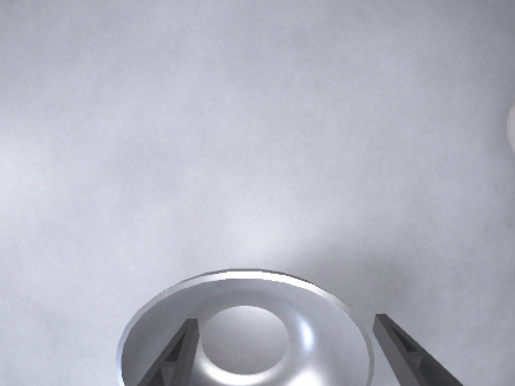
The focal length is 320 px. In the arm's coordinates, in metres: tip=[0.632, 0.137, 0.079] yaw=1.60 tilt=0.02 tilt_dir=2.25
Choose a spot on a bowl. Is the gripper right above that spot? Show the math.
Bowl: pixel (254, 361)
Going straight down, the gripper lands at: (278, 280)
Offset right in the picture ≈ -0.013 m
Offset up in the picture ≈ -0.073 m
Picture right, in the arm's axes = (cos(yaw), sin(yaw)) = (cos(1.60), sin(1.60)) = (-0.029, 1.000)
Picture up, in the arm's axes = (-sin(yaw), cos(yaw)) = (-1.000, -0.029)
Move = offset right · picture right + offset up · picture up = -0.013 · (-0.029, 1.000) + (-0.073) · (-1.000, -0.029) = (0.073, -0.011) m
New position = tip + move = (0.632, 0.137) + (0.073, -0.011) = (0.705, 0.126) m
Distance to move = √(0.073² + (-0.011)²) = 0.074 m
Lined up (within 0.02 m)? 0.074 ≥ 0.02, so no
